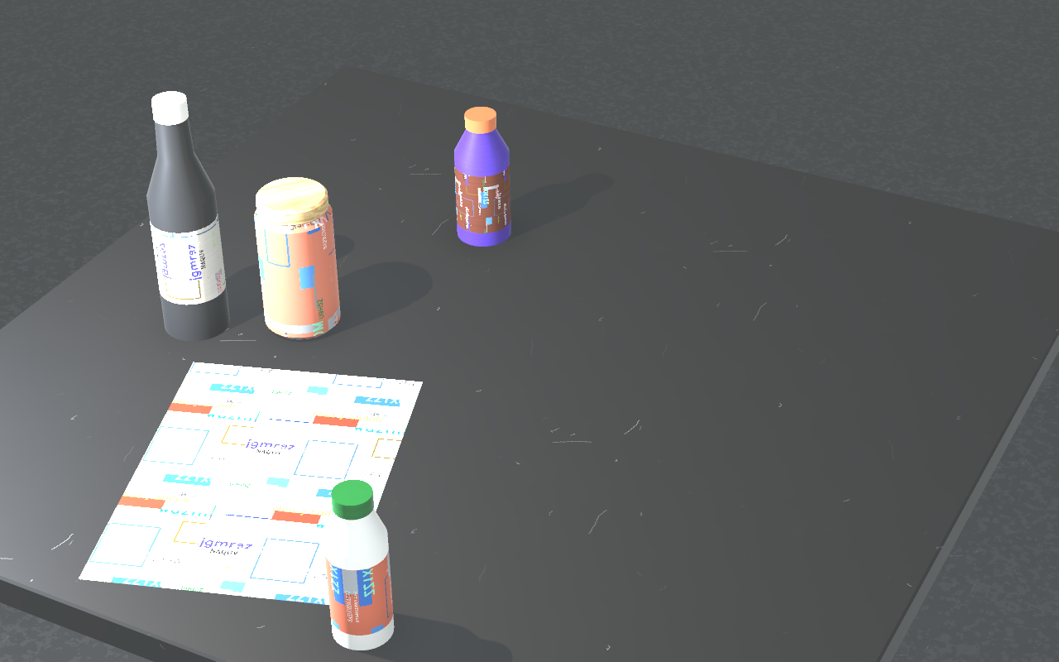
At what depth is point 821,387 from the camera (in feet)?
5.825

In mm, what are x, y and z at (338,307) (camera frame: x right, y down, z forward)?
(-174, -22, 1858)

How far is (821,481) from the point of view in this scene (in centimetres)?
166.7

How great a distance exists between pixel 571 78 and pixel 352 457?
2.318 m

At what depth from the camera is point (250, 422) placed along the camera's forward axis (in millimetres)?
1745

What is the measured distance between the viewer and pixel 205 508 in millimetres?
1649

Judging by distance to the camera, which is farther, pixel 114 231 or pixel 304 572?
pixel 114 231

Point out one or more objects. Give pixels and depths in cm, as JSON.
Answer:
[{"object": "jar", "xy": [297, 258], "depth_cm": 179.4}]

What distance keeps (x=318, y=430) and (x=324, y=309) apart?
0.146 metres

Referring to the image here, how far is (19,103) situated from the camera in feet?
12.722

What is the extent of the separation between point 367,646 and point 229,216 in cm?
65.6

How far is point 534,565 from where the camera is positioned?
5.201 ft

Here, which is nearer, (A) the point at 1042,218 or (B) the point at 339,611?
(B) the point at 339,611

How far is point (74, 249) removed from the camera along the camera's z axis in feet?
11.272

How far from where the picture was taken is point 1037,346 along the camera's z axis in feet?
5.981

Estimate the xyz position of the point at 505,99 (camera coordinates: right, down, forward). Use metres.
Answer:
(-0.045, -0.439, 3.862)

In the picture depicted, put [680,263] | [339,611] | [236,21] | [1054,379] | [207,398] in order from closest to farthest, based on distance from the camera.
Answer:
[339,611], [207,398], [680,263], [1054,379], [236,21]

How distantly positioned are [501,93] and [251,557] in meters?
2.375
